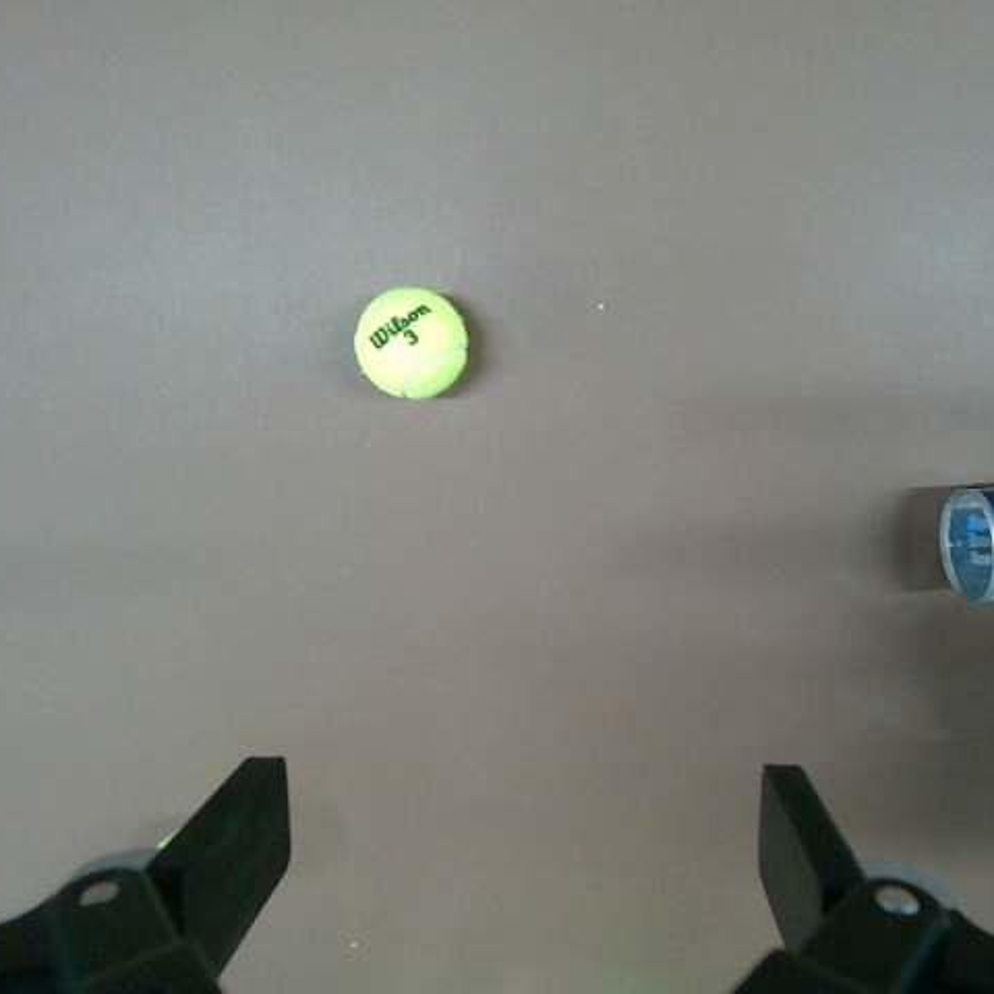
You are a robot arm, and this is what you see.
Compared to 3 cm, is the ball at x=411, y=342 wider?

Yes

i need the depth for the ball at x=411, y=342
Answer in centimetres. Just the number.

47.9

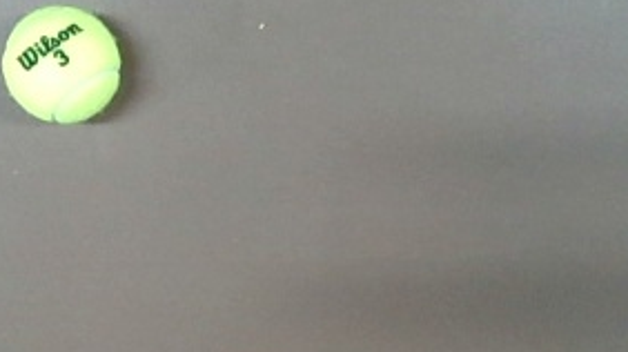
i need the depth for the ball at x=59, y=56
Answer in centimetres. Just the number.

48.8

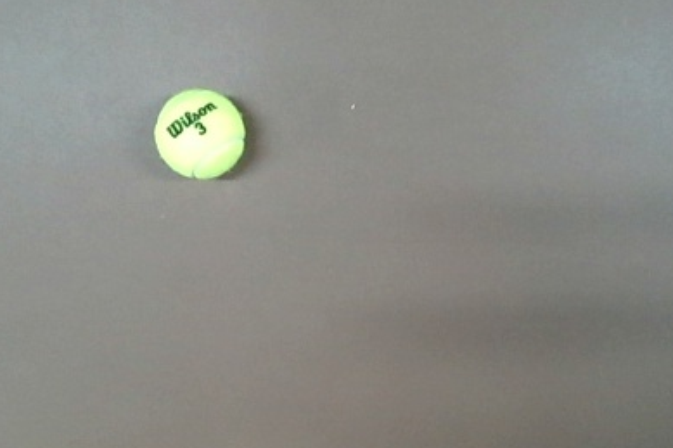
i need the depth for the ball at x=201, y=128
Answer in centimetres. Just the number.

49.6

